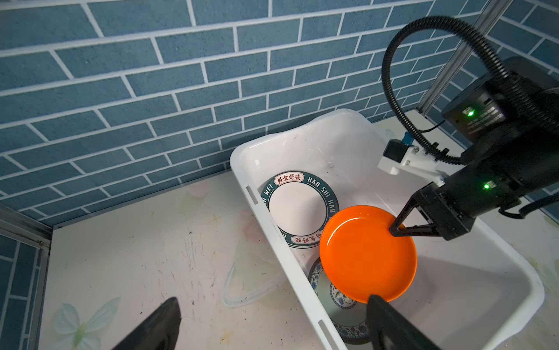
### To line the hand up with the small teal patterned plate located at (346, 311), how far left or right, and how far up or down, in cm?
right: 14.3 cm; down: 26.3 cm

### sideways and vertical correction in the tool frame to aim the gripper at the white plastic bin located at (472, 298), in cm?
right: 32.7 cm; down: 19.5 cm

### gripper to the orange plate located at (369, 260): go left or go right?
right

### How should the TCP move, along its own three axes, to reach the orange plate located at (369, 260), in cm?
right: 17.1 cm; down: 16.0 cm; forward: 18.6 cm

